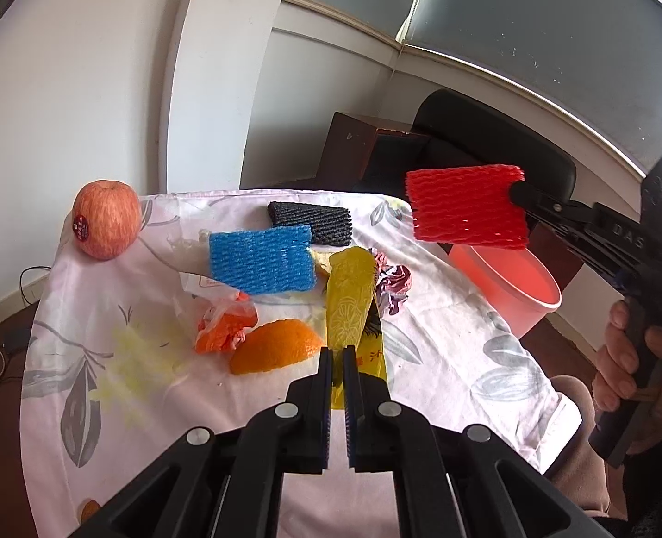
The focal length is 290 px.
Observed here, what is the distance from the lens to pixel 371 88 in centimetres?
138.5

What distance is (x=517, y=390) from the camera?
237mm

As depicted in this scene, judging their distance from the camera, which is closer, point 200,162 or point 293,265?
point 293,265

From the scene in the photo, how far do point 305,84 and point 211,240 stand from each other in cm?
120.0

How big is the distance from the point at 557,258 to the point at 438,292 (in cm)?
53.6

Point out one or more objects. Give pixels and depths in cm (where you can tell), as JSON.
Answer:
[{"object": "yellow wrapper", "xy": [348, 301], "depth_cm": 14.5}, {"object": "pink bin", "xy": [514, 289], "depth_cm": 32.3}, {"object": "orange peel", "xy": [276, 347], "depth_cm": 19.9}, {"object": "red foam net", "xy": [465, 208]}, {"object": "dark chair", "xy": [493, 141], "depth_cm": 102.6}, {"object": "crumpled foil wrapper", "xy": [394, 287], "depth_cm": 26.7}]

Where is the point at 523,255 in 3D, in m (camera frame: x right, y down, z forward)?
(0.382, -0.031, 0.474)

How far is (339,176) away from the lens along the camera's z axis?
96.2 centimetres

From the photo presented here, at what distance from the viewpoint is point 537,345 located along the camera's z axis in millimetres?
1075

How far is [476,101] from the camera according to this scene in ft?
3.547

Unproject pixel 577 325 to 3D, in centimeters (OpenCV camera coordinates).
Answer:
(139.3, 29.6, 113.5)

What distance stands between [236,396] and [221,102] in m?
0.806

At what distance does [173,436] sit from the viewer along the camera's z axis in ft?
0.461

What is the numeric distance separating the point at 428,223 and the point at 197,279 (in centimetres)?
17.4

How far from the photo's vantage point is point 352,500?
0.454 feet

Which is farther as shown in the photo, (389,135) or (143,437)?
(389,135)

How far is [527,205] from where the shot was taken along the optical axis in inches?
6.25

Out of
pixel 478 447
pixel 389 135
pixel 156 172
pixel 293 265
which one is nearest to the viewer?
pixel 478 447
